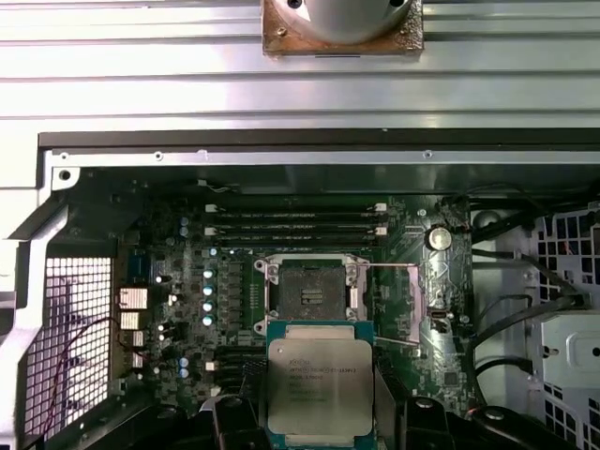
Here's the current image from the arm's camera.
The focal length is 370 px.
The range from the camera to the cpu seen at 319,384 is 152 mm.
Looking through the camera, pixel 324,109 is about 359 mm away.
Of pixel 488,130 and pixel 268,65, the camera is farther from pixel 268,65.
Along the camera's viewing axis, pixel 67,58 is 366 mm out.
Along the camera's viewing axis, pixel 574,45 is 355 mm out.
